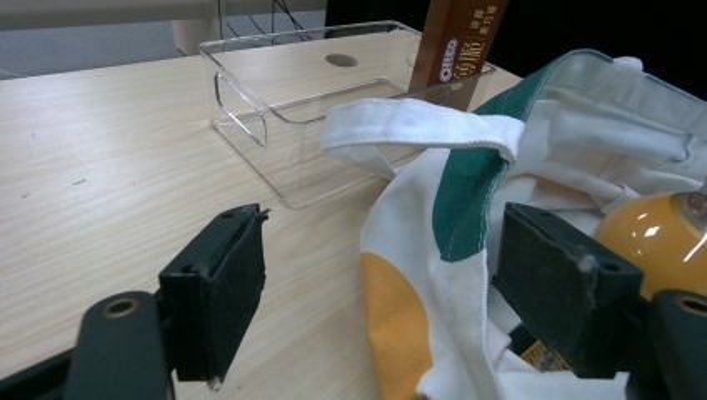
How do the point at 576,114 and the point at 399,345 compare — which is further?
the point at 576,114

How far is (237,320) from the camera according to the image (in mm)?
79

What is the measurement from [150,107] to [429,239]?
338 millimetres

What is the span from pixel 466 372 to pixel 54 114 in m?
0.41

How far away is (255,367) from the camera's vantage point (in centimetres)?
19.6

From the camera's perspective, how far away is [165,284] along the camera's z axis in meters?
0.06

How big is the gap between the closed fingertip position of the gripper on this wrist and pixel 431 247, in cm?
6.2

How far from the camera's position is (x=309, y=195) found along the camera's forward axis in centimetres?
30.2

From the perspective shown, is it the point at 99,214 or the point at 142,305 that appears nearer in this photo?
the point at 142,305

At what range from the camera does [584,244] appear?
0.249ft

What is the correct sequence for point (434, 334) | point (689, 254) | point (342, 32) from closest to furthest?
1. point (689, 254)
2. point (434, 334)
3. point (342, 32)

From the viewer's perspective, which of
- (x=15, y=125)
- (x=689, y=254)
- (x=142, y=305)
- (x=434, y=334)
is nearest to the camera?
(x=142, y=305)

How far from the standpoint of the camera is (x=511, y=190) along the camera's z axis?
30.3 centimetres

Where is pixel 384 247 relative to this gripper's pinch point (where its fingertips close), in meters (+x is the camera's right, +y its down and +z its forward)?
(0.008, 0.020, 0.093)

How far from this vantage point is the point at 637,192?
0.996ft

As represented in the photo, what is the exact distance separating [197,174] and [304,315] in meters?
0.16

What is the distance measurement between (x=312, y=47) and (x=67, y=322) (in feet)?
1.10

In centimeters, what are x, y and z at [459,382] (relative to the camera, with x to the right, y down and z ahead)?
(4.0, 7.0, 13.7)

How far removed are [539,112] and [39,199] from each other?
370mm

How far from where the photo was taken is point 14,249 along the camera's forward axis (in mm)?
228

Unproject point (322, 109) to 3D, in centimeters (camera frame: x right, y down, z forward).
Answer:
(-3.6, -10.5, 42.2)

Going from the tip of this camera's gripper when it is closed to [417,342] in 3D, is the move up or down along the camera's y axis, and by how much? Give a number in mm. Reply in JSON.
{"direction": "down", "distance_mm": 60}

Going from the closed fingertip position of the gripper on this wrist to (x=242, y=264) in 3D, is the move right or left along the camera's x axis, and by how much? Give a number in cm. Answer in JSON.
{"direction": "left", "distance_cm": 3.4}

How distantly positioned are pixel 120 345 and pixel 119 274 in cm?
20.8

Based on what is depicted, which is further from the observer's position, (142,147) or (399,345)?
(142,147)

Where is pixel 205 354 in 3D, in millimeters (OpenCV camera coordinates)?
(-27, 29, 67)

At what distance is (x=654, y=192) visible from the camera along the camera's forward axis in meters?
0.30
